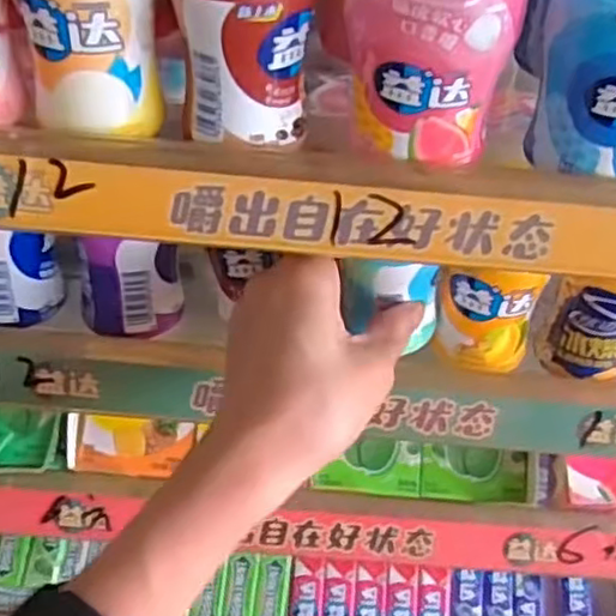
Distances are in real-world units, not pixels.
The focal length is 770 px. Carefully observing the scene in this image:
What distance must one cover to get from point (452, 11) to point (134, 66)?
12.1 cm

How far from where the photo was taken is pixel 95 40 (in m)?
0.27

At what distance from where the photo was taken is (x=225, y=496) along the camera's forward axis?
0.26 meters

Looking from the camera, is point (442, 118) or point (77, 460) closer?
point (442, 118)

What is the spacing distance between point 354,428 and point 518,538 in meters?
0.22

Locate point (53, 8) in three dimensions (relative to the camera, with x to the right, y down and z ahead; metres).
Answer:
(-0.087, -0.102, 0.265)

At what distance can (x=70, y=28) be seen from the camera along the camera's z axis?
0.884 feet

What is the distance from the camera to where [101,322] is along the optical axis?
38.0 cm

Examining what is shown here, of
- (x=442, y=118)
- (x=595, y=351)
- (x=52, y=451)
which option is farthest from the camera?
(x=52, y=451)

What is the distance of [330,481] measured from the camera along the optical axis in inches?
17.99

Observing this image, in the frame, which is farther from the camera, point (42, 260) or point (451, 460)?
point (451, 460)

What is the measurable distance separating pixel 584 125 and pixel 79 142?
192mm

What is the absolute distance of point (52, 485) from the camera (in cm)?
46.1

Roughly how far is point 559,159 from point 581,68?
0.04 metres

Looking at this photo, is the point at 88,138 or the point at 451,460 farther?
the point at 451,460

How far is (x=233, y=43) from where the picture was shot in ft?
0.87

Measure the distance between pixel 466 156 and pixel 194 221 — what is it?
4.20 inches

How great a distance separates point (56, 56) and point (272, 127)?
0.08 meters

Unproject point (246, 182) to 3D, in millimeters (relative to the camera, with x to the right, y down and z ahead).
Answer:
(-23, -47, 287)

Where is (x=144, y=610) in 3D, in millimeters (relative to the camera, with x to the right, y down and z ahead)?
(-52, 97, 254)

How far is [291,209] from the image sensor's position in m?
0.29

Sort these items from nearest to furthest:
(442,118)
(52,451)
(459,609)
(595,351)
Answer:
(442,118), (595,351), (52,451), (459,609)

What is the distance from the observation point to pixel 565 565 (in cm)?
45.7
